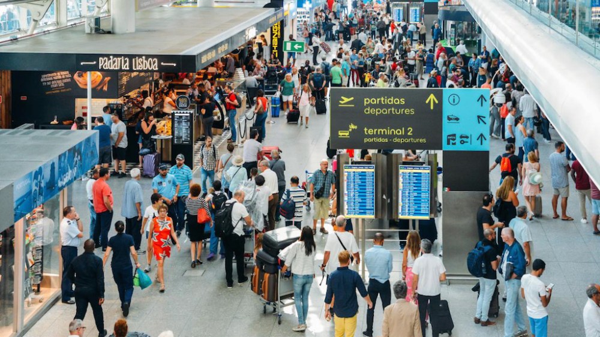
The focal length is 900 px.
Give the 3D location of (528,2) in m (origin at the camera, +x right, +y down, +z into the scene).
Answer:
(3.75, -2.74, 14.73)

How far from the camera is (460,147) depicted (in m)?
12.5

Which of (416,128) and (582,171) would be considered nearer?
(416,128)

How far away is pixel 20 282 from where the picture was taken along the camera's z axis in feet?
35.7

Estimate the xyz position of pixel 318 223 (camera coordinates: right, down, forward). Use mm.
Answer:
(323, 968, 15789)

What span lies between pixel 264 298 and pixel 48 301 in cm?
289

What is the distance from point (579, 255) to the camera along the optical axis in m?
13.8

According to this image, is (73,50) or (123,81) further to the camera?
(123,81)

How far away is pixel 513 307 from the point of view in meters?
10.4

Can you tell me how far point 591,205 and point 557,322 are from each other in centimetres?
485

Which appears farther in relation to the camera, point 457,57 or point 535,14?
point 457,57

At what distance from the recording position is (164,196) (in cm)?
1439

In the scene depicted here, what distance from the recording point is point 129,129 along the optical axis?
66.3ft

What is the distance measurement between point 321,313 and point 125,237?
2712mm

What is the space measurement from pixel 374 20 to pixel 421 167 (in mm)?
43356

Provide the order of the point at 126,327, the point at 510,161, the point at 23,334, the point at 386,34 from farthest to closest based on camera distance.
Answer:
1. the point at 386,34
2. the point at 510,161
3. the point at 23,334
4. the point at 126,327

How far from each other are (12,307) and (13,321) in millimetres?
181

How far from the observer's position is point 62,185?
447 inches

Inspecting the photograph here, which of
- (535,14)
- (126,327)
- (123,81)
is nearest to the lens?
(126,327)

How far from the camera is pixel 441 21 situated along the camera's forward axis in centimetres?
4862

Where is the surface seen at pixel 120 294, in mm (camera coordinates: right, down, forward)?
(-2307, 1613, 11500)

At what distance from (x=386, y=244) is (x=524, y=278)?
476 centimetres

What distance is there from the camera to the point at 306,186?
16.6 metres
